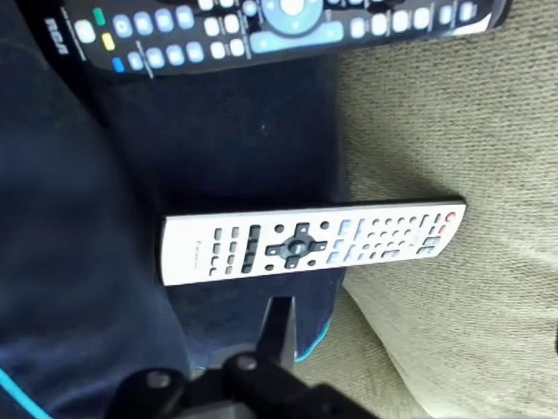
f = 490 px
### I need the black remote seen at (113, 41) at the white remote seen at (227, 245). Do I move it left or right in the picture?
A) left
B) right
B)

### In screen terms, is the white remote seen at (227, 245) up or down from the black remote seen at (113, 41)?
A) up
B) down
B)

